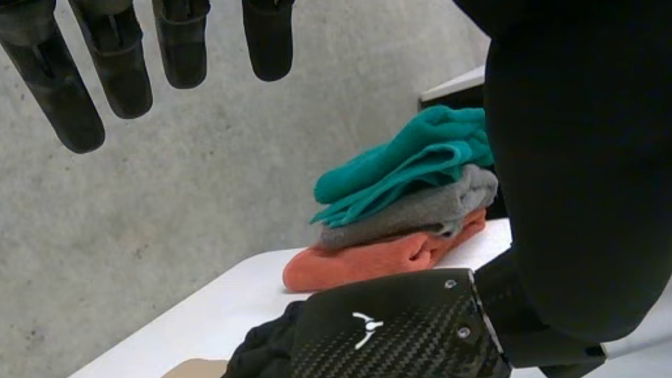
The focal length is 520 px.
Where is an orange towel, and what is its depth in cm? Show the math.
Location: (317, 268)
Edge pixels: (282, 277), (475, 234)
Size in the image = sqrt((475 - 282)^2 + (277 - 234)^2) = 198 px
Physical size ≈ 25.6 cm
Depth = focal length * physical size / size in the image = 520 * 25.6 / 198 = 67.2 cm
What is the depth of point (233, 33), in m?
1.018
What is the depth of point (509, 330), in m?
0.223
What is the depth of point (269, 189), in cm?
107.2
